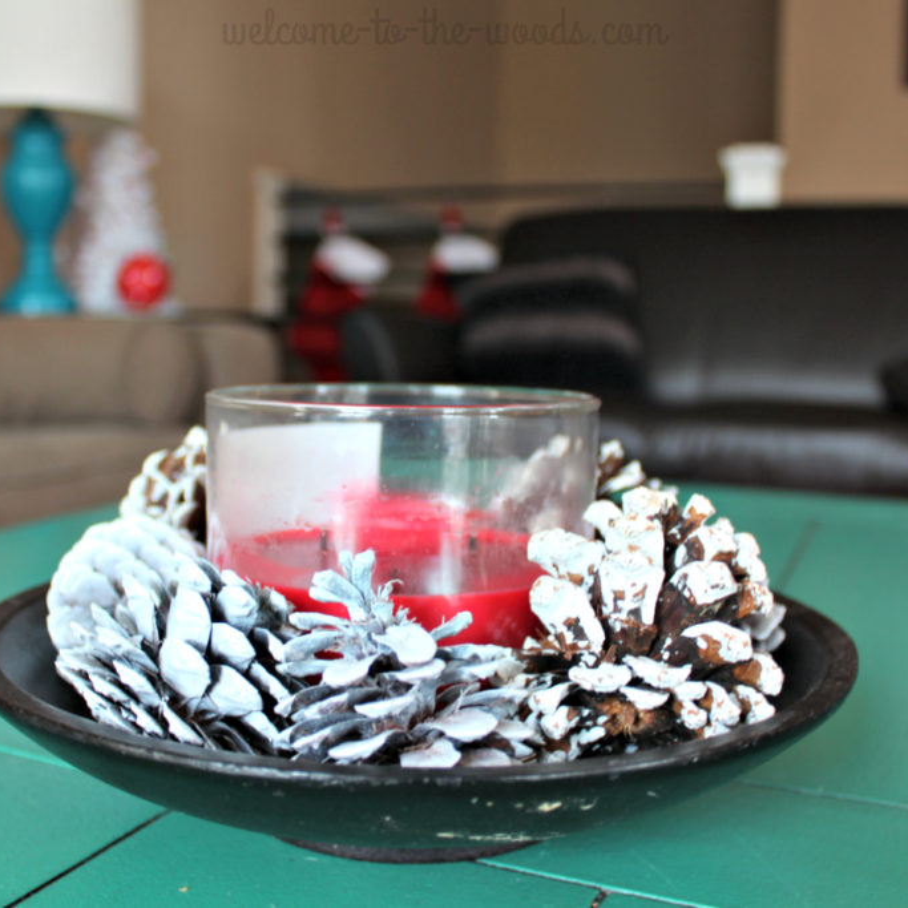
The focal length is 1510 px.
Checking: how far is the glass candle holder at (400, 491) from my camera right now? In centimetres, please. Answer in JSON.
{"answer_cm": 51.6}

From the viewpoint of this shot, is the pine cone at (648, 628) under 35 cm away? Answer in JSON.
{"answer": false}

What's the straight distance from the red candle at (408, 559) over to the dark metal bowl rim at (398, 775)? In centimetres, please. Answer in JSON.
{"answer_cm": 10.2}

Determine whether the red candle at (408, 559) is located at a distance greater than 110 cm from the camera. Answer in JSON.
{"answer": false}

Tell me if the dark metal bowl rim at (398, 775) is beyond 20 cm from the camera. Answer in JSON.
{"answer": true}

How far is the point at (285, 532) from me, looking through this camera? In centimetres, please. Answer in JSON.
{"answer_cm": 52.9}

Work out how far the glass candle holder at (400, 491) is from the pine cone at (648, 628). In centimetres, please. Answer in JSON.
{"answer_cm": 9.7}

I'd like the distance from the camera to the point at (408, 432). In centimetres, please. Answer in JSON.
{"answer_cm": 50.5}

